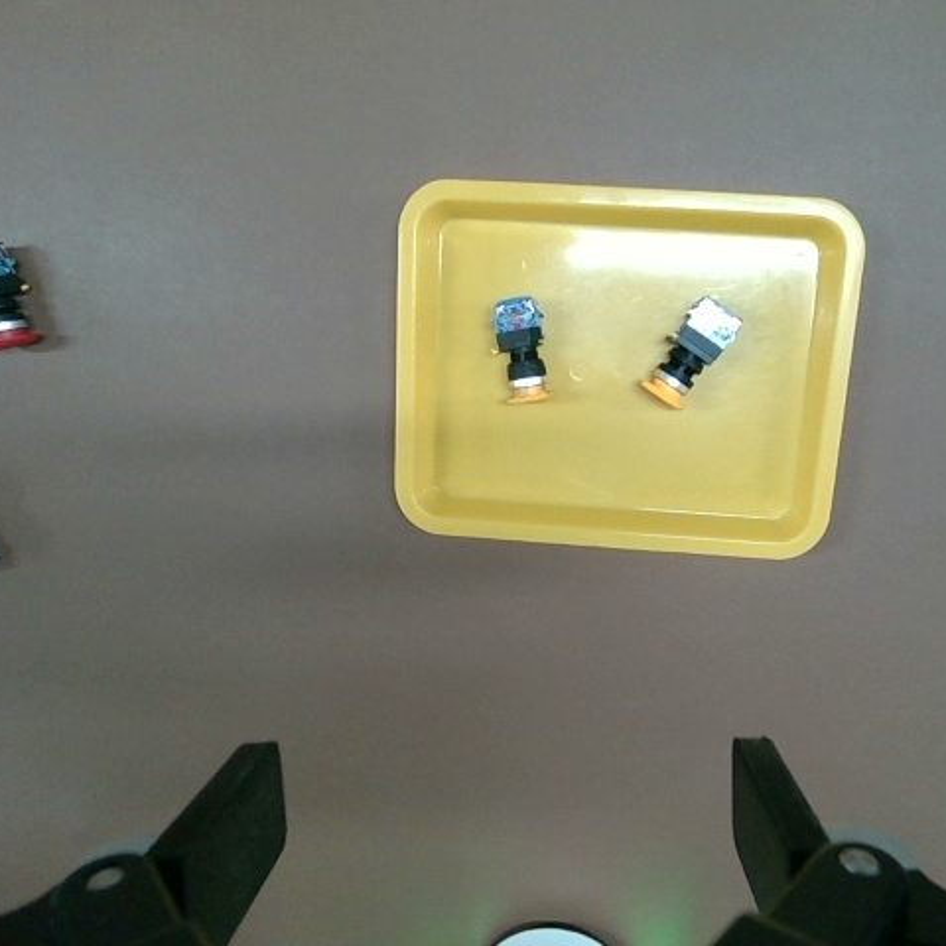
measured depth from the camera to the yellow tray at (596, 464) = 60.8 cm
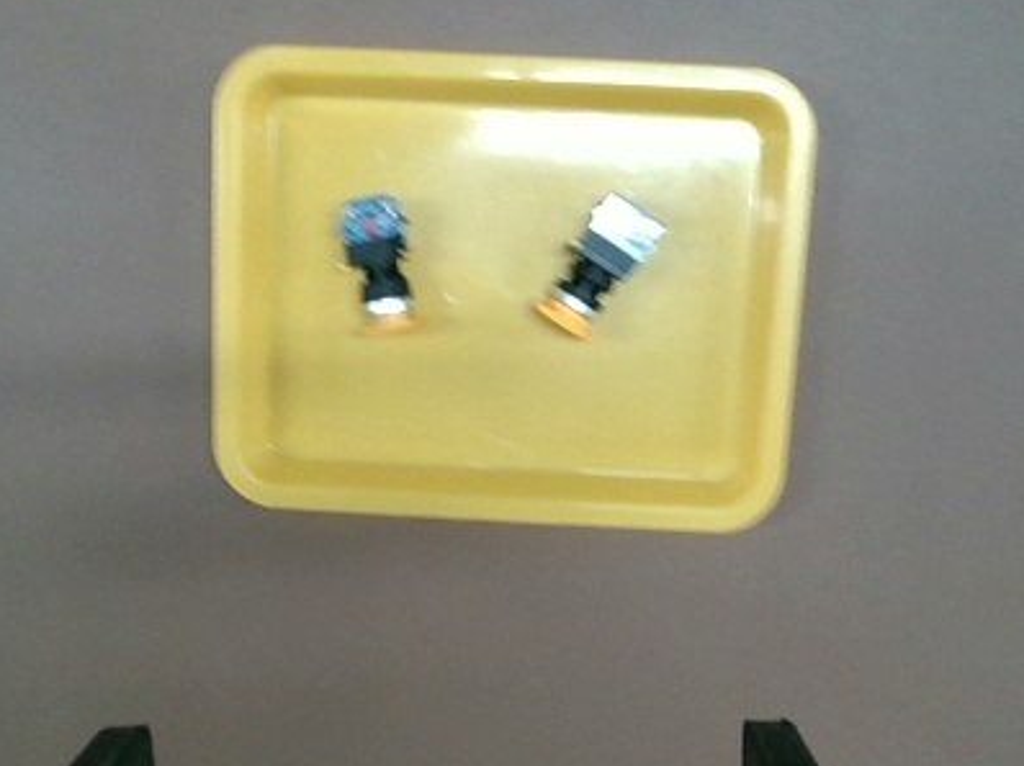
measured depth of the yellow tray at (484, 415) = 60.8 cm
